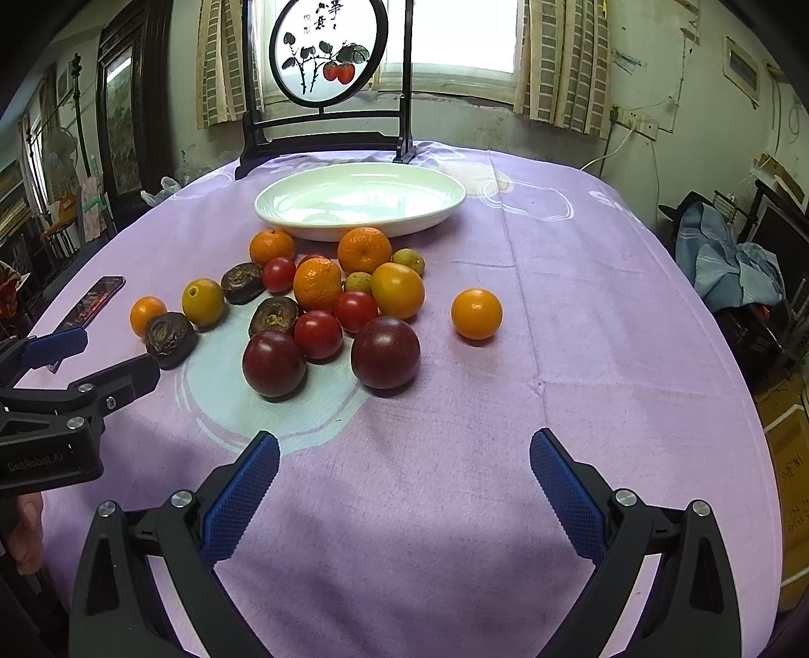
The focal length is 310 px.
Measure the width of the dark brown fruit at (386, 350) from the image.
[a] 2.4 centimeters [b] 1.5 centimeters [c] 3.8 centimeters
c
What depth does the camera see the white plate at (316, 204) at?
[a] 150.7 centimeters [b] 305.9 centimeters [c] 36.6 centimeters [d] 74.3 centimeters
c
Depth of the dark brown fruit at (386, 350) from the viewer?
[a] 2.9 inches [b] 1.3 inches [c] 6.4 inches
c
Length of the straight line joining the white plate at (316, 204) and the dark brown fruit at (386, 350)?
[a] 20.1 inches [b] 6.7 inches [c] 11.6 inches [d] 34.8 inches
c
